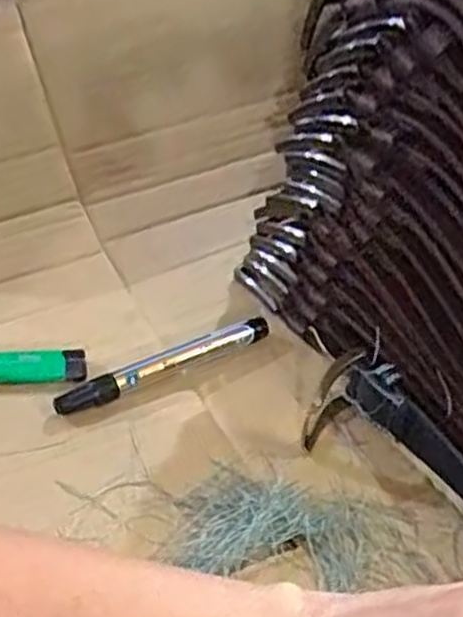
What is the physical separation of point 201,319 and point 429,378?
0.160m

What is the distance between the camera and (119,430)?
0.451 meters

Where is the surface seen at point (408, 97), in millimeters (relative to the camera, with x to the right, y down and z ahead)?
(87, -101, 412)

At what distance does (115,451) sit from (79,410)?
0.037 meters

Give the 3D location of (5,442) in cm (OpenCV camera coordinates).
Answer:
(-13.1, 7.8, 43.8)

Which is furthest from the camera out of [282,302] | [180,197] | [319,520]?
[180,197]

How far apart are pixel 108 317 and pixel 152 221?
100 mm

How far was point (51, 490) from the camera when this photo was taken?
16.32 inches

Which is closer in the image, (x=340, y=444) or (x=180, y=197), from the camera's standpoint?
(x=340, y=444)

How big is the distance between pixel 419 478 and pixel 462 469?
2.4 cm

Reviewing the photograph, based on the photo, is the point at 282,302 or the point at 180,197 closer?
the point at 282,302

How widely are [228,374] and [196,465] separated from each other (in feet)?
0.250

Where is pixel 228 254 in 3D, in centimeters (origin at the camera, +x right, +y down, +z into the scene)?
(-0.2, -3.6, 57.4)

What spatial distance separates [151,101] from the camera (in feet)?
2.025

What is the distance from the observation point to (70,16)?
60.2cm

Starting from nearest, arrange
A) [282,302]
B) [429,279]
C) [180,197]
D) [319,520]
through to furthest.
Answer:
[319,520], [429,279], [282,302], [180,197]

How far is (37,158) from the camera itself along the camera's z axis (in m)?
0.576

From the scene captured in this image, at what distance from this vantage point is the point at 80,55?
1.973 ft

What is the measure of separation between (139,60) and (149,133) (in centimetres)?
5.2

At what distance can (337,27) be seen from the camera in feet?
1.455

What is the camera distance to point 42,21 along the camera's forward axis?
58.9 cm

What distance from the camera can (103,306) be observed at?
53.8 centimetres
